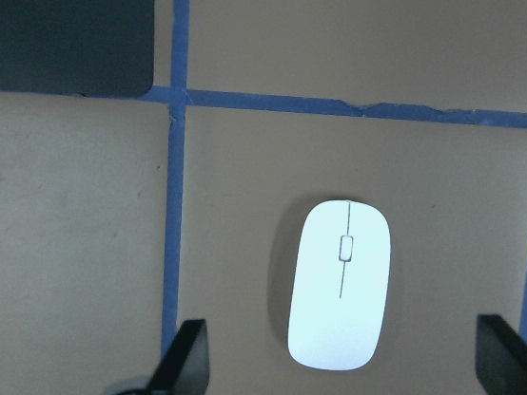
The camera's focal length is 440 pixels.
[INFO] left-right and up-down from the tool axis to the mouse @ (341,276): right by 0.9 cm; down by 2.1 cm
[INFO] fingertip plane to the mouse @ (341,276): 10.6 cm
